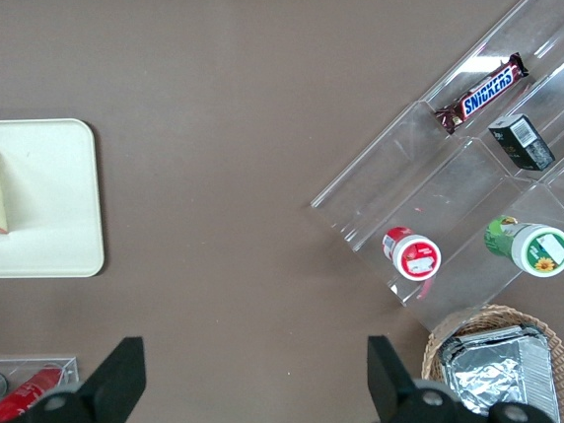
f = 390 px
1. How far does the spot at pixel x=459, y=344 lie from the point of view of this shot? Use a full sentence.
In camera coordinates, the spot at pixel x=459, y=344 has a depth of 21.9 in.
2. Find a cream tray and give the pixel.
x=50, y=197
3. At what distance from the camera does the spot at pixel x=223, y=340 appear? Use a full sentence.
The spot at pixel x=223, y=340 has a depth from the camera of 25.6 in.
